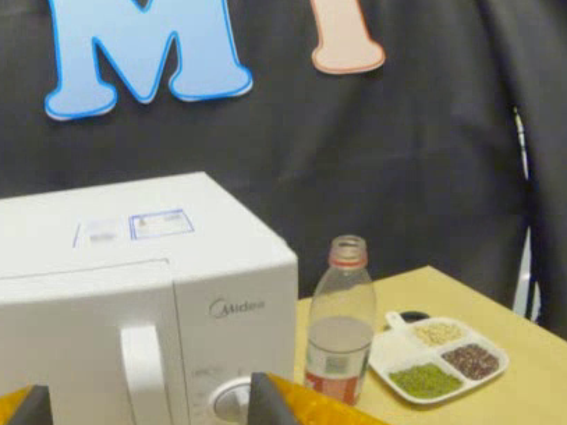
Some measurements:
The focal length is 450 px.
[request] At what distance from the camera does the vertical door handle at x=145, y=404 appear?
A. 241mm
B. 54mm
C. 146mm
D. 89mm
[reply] A.
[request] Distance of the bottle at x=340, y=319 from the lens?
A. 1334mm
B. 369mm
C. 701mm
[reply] B.
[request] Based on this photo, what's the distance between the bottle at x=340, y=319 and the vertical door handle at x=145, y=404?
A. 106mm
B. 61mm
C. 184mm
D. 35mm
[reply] C.
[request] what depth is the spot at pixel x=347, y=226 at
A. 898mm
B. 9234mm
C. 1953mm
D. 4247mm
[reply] A.
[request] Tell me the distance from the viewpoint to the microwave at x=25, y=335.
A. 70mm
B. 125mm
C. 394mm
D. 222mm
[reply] D.
